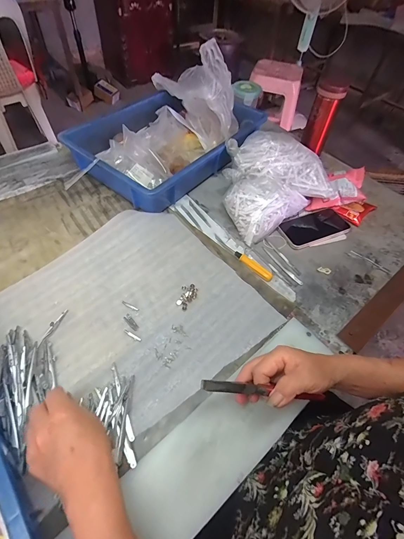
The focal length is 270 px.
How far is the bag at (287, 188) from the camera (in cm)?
59.1
